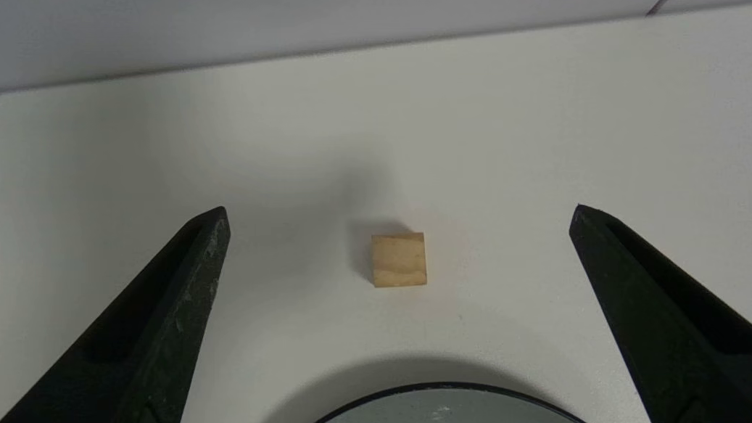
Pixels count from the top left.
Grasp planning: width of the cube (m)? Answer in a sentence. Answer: It measures about 0.027 meters.
